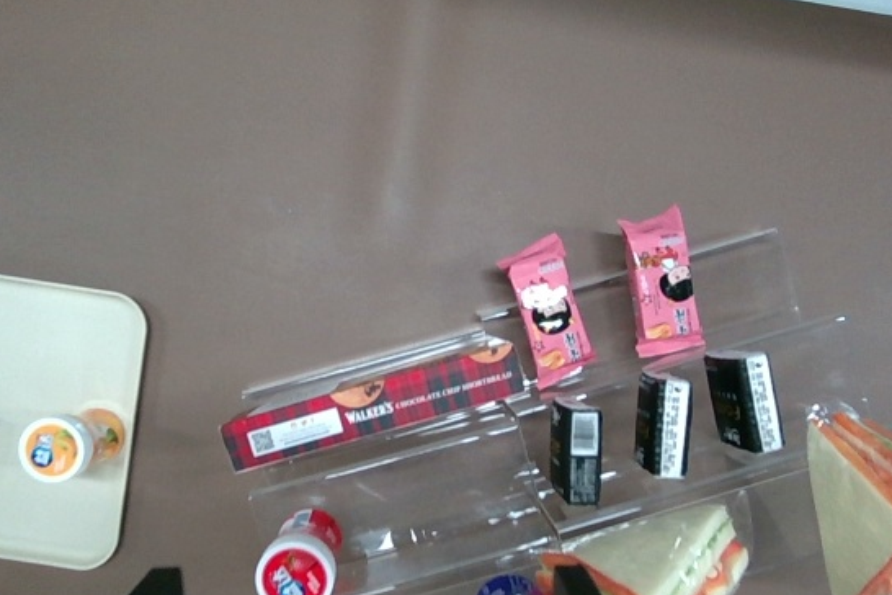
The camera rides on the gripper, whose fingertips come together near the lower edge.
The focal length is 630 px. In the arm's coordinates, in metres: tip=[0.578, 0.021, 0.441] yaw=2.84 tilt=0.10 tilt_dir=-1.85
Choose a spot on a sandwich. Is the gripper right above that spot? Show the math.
Sandwich: pixel (869, 476)
Spot straight below the gripper: (405, 412)
Error right in the picture ≈ 0.300 m
Error up in the picture ≈ -0.036 m
Picture right, in the arm's axes = (cos(yaw), sin(yaw)) = (cos(2.84), sin(2.84)) = (-0.955, 0.297)
Picture up, in the arm's axes = (-sin(yaw), cos(yaw)) = (-0.297, -0.955)
Move = error right × picture right + error up × picture up = 0.300 × (-0.955, 0.297) + (-0.036) × (-0.297, -0.955) = (-0.276, 0.123) m
Goal = tip + move = (0.578, 0.021) + (-0.276, 0.123) = (0.302, 0.144) m
Length of the move = √((-0.276)² + 0.123²) = 0.302 m
Lined up (within 0.02 m)? 0.302 ≥ 0.02, so no
